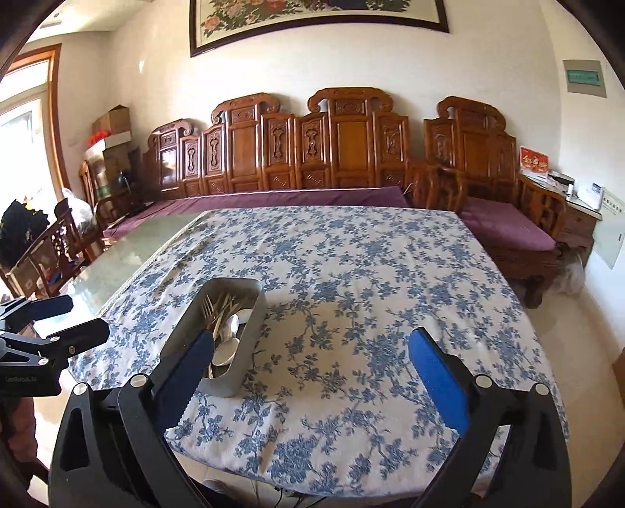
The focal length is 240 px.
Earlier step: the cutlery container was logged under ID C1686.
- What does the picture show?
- A robot gripper reaches over a table with a blue floral cloth and a gray container of cutlery, with carved wooden seating behind it.
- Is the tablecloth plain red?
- No, it's white with a blue floral pattern.
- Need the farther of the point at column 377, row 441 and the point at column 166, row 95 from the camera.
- Probably the point at column 166, row 95.
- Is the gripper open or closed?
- The gripper is open, with its fingers spread apart.
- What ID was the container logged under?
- The container was logged under ID C1686.
